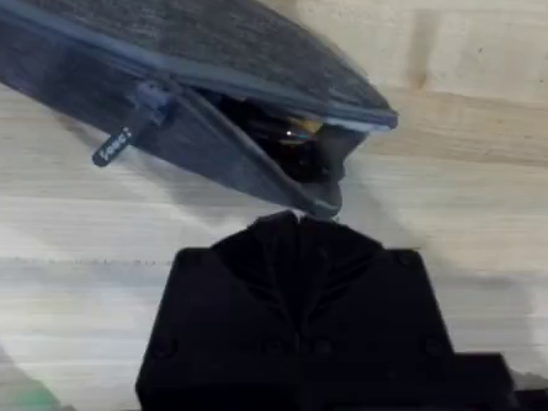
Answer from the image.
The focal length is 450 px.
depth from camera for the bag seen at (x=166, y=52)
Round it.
16 cm.

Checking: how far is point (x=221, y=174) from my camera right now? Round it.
23 cm.

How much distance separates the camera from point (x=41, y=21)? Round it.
15 cm.

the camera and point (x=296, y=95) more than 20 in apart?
No.

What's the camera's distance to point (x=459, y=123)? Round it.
29 cm.

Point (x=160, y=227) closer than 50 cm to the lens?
Yes.

